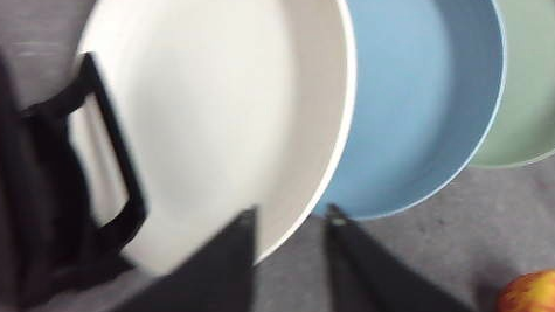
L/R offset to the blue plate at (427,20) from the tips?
9.3 cm to the right

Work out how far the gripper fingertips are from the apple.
around 32.7 cm

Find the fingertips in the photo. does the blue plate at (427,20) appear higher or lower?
higher

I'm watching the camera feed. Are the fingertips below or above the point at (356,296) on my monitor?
above

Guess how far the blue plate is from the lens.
around 36.6 cm

